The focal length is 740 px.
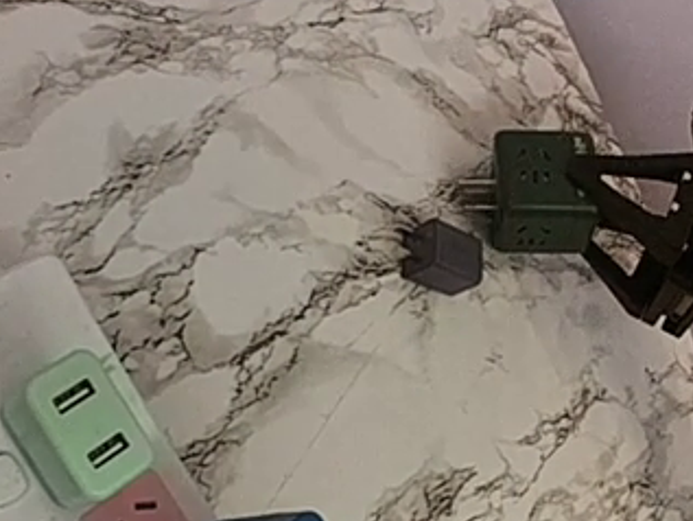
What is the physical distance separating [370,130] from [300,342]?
0.453ft

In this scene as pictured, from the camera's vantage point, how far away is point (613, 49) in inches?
24.19

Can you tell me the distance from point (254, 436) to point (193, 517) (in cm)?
6.4

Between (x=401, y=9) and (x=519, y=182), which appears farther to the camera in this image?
(x=401, y=9)

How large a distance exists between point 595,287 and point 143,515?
0.364 metres

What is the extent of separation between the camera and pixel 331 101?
1.315ft

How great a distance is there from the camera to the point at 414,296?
0.389m

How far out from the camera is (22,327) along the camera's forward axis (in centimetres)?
23.4

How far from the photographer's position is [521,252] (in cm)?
42.7

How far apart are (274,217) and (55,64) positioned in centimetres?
12.6

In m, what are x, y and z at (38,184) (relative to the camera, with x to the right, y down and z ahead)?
(-0.126, -0.034, 0.287)

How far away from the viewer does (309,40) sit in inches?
16.03

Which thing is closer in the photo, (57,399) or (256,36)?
(57,399)

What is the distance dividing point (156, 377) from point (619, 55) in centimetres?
50.6

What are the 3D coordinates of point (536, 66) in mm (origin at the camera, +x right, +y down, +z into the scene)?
(146, -152, 548)

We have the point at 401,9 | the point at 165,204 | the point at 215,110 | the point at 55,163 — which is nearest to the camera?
the point at 55,163

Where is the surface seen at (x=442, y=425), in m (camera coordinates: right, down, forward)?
(0.050, 0.084, 0.371)

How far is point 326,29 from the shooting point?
0.419m

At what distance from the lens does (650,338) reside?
523 millimetres

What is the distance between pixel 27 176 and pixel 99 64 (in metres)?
0.070

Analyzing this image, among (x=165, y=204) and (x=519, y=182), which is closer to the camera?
(x=165, y=204)

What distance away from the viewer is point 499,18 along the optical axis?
54.1cm

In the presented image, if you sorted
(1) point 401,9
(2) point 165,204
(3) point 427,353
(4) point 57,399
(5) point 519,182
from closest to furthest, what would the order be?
(4) point 57,399 < (2) point 165,204 < (3) point 427,353 < (5) point 519,182 < (1) point 401,9
